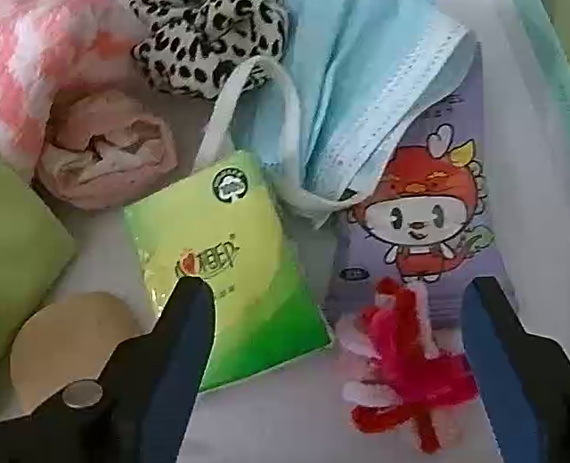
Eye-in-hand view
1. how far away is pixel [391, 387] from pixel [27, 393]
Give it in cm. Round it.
Looks like 12 cm.
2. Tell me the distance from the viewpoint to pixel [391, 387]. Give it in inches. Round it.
6 in from the camera.
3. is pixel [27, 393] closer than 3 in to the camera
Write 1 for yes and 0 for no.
0
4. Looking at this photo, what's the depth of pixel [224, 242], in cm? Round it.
That's 16 cm.
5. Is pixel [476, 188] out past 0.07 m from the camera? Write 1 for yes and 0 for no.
1
